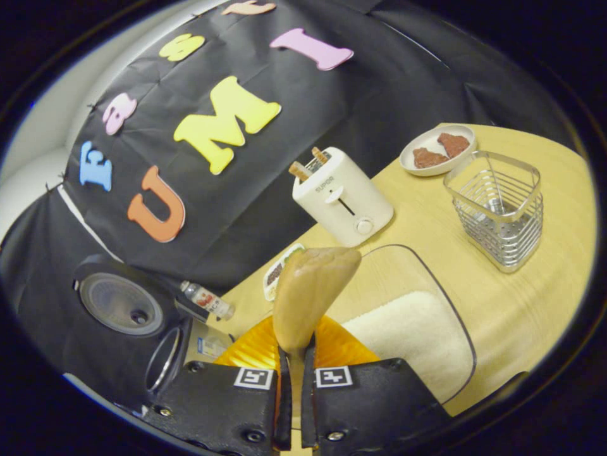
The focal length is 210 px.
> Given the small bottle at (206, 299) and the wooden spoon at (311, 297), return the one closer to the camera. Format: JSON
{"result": "wooden spoon"}
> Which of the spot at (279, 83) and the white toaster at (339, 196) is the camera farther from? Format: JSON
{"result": "spot at (279, 83)"}
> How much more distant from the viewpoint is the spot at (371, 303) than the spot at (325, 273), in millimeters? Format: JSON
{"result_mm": 184}
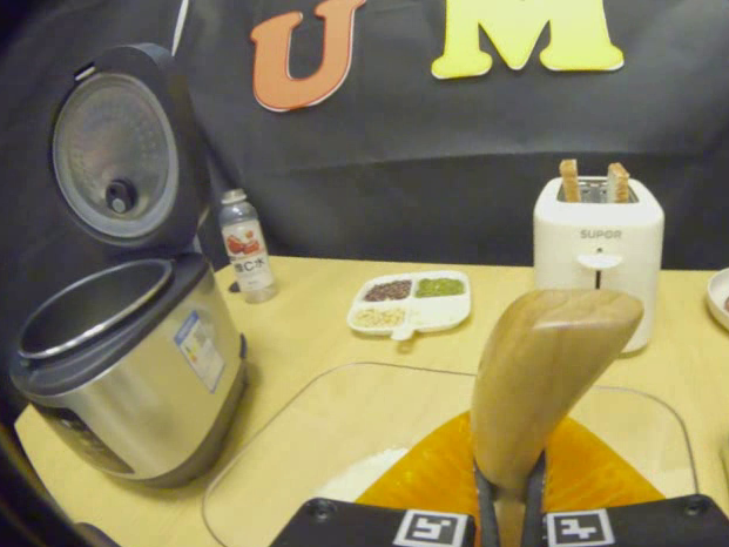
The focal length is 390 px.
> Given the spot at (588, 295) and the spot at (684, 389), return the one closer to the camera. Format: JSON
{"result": "spot at (588, 295)"}
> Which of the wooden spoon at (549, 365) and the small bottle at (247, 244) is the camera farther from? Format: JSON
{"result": "small bottle"}
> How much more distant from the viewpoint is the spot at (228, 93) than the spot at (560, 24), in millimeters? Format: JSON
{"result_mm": 285}
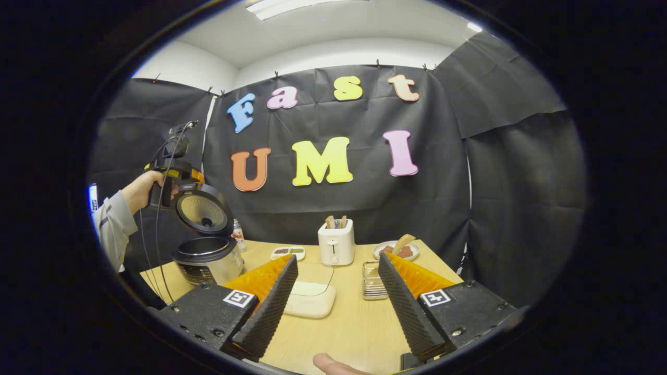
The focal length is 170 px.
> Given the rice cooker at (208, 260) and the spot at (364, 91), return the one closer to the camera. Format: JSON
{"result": "rice cooker at (208, 260)"}
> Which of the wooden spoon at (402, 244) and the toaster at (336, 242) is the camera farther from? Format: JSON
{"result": "toaster"}
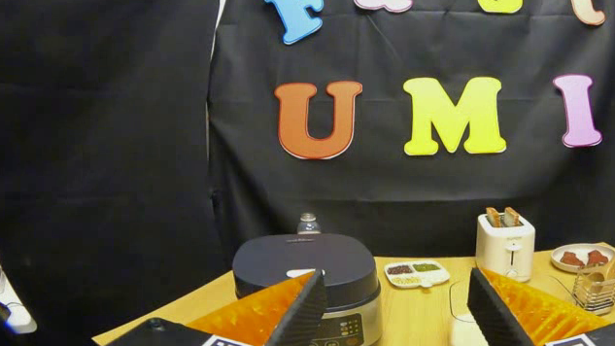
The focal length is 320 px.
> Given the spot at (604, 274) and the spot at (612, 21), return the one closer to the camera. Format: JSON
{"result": "spot at (604, 274)"}
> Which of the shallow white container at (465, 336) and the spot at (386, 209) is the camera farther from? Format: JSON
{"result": "spot at (386, 209)"}
